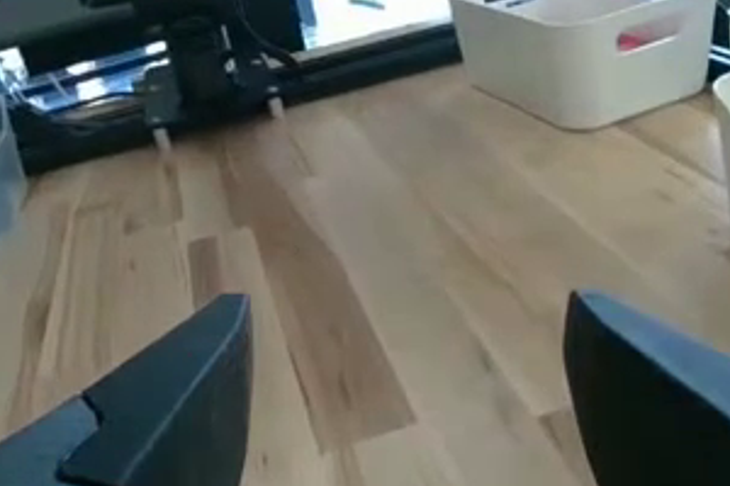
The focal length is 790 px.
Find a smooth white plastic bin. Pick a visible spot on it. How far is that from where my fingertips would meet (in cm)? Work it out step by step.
Where the fingertips would meet: at (421, 323), depth ~ 10.9 cm
Smooth white plastic bin: at (585, 52), depth ~ 53.9 cm
Ahead = object depth - fingertip depth = 53.9 - 10.9 = 43.0 cm
Right of the fingertips ~ 15.4 cm
Down from the fingertips ~ -11.2 cm
Straight-line distance = sqrt(ahead**2 + right**2 + down**2) = sqrt(43.0**2 + 15.4**2 + (-11.2)**2) = 47.0 cm
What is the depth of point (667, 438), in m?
0.079
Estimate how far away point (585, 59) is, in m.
0.541
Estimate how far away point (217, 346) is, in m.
0.086
